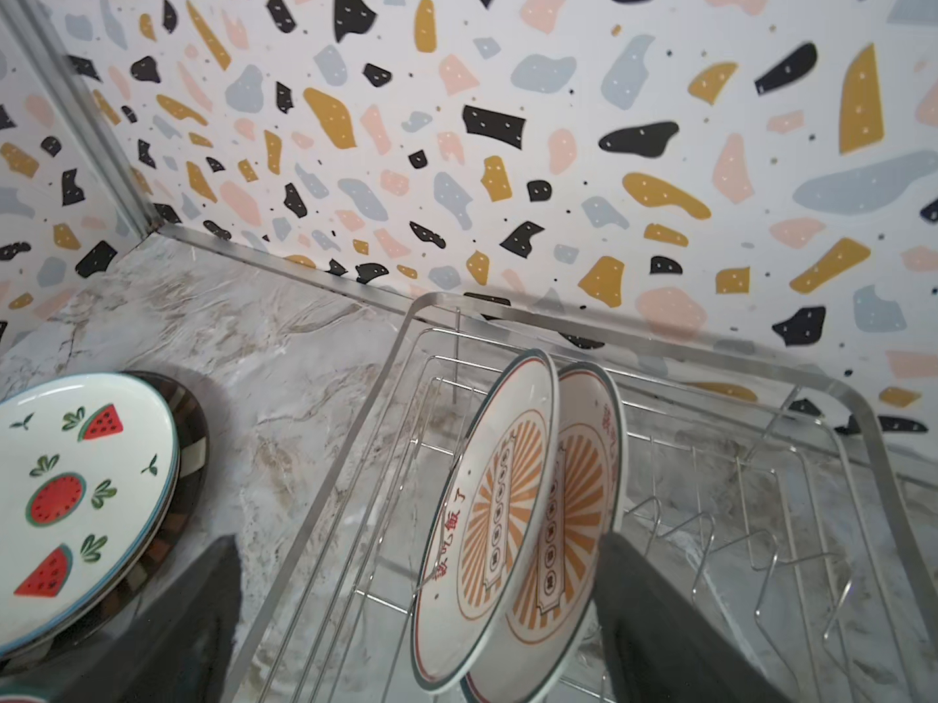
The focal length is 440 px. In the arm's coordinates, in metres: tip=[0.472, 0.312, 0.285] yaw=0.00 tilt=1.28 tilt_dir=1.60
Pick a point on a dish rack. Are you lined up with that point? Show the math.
Dish rack: at (764, 520)
Where the gripper would land if lowered vertically: (443, 683)
Error right in the picture ≈ 0.245 m
Error up in the picture ≈ 0.109 m
Picture right, in the arm's axes = (cos(yaw), sin(yaw)) = (cos(0.00), sin(0.00)) = (1.000, 0.000)
Picture up, in the arm's axes = (-sin(yaw), cos(yaw)) = (0.000, 1.000)
Move = error right · picture right + error up · picture up = 0.245 · (1.000, 0.000) + 0.109 · (0.000, 1.000) = (0.245, 0.109) m
New position = tip + move = (0.472, 0.312) + (0.245, 0.109) = (0.717, 0.421) m
Length of the move = √(0.245² + 0.109²) = 0.268 m
Lined up (within 0.02 m)? 0.268 ≥ 0.02, so no
